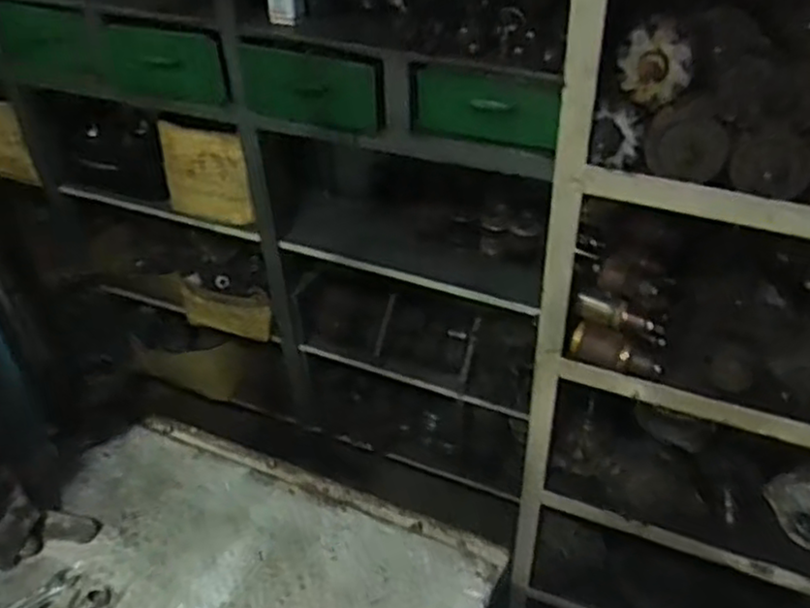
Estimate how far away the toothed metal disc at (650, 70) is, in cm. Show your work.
Endpoints: (655, 17), (655, 109)
True size ~ 10.5 cm
Size in pixels = 109 - 17 = 92 px
Focal length ~ 730 px
Depth = focal length * true size / size in pixels = 730 * 10.5 / 92 = 83.3 cm
